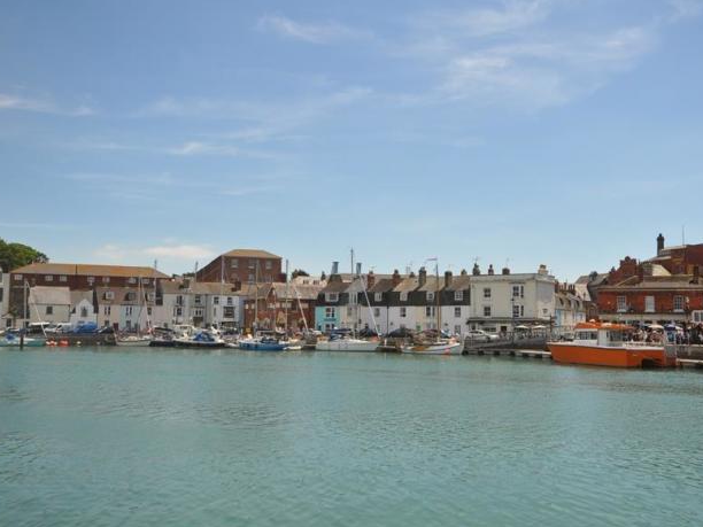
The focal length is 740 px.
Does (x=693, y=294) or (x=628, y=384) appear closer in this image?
(x=628, y=384)

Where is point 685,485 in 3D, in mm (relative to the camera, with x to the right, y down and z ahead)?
(8931, 5934, 19616)

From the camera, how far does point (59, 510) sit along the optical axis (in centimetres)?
1675

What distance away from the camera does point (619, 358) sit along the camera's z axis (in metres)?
60.7

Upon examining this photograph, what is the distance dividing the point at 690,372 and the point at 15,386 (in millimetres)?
46930

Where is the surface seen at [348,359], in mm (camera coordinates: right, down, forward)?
(-273, 9351, 71602)

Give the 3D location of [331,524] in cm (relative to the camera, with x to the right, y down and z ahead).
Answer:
(-44, 567, 1609)

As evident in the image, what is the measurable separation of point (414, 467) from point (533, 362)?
164 ft

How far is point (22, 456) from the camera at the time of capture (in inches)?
880

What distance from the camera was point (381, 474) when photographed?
20.5 meters

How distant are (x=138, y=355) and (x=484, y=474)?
63.1m

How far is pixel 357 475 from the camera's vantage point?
20.3 meters

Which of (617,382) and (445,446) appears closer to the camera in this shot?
(445,446)

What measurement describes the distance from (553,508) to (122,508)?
9.99 meters

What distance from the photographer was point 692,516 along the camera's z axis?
55.1 ft

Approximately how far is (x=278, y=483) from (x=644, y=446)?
13.3m

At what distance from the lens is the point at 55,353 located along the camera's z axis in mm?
80007

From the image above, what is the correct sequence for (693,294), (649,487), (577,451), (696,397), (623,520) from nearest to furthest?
(623,520) < (649,487) < (577,451) < (696,397) < (693,294)

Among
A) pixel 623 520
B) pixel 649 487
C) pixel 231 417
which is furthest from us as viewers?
pixel 231 417

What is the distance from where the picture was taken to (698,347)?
6145cm

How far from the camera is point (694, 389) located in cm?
4299

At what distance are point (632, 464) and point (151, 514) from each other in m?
14.0

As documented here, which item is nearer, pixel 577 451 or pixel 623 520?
pixel 623 520
